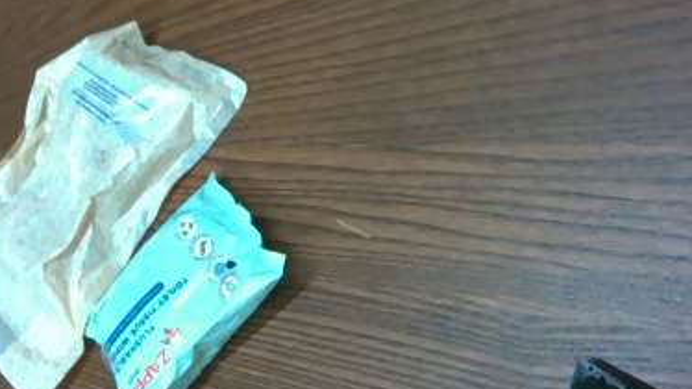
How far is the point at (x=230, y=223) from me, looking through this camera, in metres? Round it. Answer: 0.30 metres, roughly.
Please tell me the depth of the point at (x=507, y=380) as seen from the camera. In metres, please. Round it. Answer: Close to 0.25 metres.
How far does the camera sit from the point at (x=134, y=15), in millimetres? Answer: The depth is 411 millimetres.
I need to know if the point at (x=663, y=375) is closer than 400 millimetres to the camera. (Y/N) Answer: Y.
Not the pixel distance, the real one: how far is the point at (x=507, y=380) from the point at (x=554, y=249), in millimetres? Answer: That's roughly 57 millimetres.
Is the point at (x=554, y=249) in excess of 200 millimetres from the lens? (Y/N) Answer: Y.
